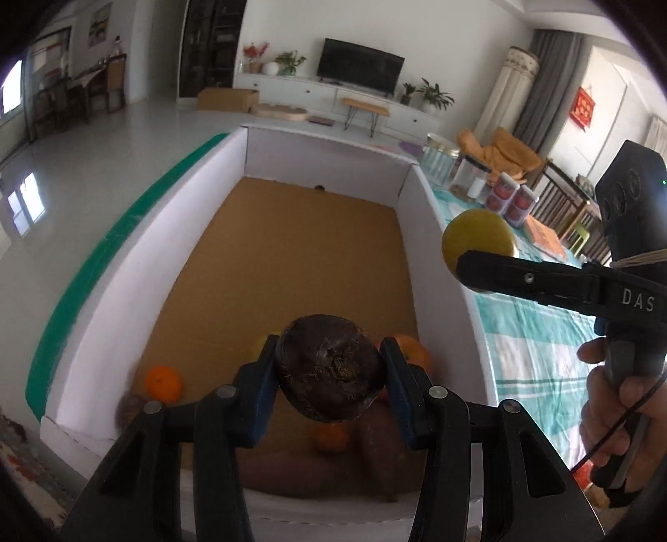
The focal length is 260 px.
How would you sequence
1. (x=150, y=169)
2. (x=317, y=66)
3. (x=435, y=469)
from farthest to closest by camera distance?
(x=317, y=66) > (x=150, y=169) > (x=435, y=469)

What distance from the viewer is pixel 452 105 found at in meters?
2.154

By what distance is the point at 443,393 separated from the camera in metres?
0.073

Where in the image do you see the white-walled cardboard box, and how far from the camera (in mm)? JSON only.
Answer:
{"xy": [425, 259], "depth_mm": 295}

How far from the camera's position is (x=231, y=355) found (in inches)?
8.45

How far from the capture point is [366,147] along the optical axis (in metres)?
0.371

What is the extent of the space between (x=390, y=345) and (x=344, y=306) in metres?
0.176

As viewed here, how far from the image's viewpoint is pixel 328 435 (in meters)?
0.169

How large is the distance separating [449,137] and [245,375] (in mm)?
3189

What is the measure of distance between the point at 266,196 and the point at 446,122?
9.480 ft

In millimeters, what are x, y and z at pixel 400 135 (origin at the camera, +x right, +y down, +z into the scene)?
(765, -1523, 2420)

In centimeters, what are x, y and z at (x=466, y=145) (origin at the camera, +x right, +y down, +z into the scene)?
(110.1, -105.6, 167.8)

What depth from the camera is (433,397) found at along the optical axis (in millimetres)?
72

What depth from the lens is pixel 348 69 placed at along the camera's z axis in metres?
2.043

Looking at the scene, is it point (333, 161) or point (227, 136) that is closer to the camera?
point (227, 136)

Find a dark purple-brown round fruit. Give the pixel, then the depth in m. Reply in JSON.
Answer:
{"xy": [329, 367], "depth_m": 0.094}

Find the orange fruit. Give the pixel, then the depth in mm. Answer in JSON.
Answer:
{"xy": [162, 384], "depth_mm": 161}

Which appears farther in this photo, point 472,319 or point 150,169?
point 150,169

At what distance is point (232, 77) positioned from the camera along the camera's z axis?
6.701ft

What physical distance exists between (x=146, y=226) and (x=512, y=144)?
2.762 meters
